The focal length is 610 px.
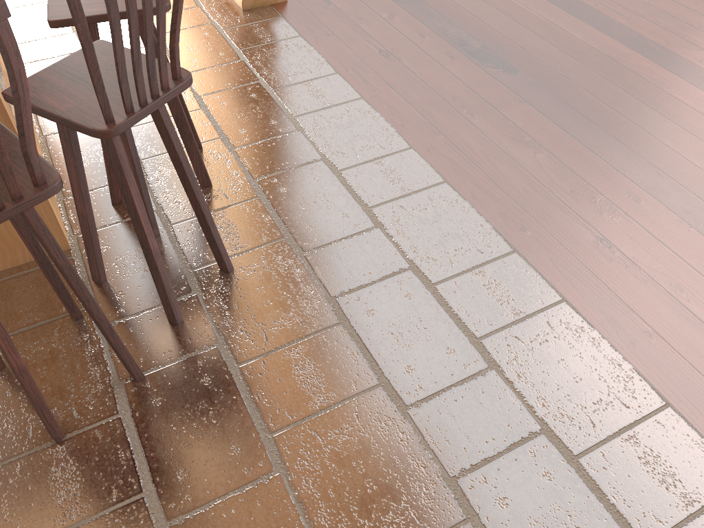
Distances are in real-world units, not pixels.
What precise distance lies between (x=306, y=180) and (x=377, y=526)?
1.61 m

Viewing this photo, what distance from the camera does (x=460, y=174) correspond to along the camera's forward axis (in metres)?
2.90

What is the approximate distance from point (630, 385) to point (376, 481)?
95cm

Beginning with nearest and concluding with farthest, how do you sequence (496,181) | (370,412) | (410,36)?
(370,412) < (496,181) < (410,36)

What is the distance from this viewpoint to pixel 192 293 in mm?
2378

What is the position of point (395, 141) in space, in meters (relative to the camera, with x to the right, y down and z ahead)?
(0.22, -0.62, 3.08)

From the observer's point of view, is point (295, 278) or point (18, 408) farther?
point (295, 278)

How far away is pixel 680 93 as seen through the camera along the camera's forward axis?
11.2 feet

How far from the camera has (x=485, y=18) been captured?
4.03m

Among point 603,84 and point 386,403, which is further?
point 603,84

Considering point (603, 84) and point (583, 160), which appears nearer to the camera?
point (583, 160)

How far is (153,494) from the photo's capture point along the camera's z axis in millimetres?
1833

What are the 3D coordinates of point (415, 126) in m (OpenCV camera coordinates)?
(0.33, -0.72, 3.17)

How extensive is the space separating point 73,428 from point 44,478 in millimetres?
172

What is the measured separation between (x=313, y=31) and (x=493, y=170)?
169 cm

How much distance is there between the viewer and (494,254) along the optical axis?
2536 millimetres

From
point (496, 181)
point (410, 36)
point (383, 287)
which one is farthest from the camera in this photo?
point (410, 36)

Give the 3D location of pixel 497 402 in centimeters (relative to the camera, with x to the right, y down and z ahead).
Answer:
(49, 47, 206)

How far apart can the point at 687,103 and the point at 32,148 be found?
10.7 feet

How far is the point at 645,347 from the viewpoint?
222 centimetres

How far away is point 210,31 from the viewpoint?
3.88 m

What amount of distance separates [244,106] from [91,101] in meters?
1.59

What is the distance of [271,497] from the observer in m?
1.83
